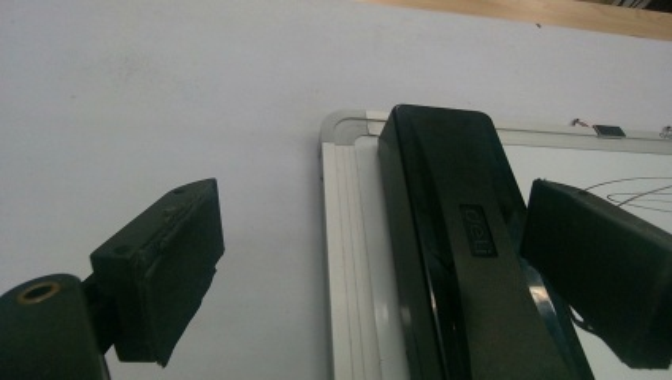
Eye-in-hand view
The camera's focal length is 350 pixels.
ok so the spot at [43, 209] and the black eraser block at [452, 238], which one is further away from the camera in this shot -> the spot at [43, 209]
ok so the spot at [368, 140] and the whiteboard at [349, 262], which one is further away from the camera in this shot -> the spot at [368, 140]
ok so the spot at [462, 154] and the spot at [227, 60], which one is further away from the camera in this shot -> the spot at [227, 60]
